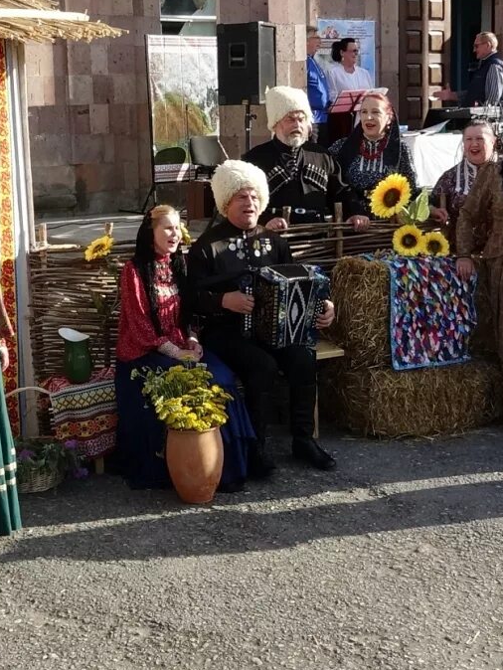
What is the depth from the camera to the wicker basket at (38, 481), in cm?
595.3
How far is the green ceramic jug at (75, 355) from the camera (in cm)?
627.3
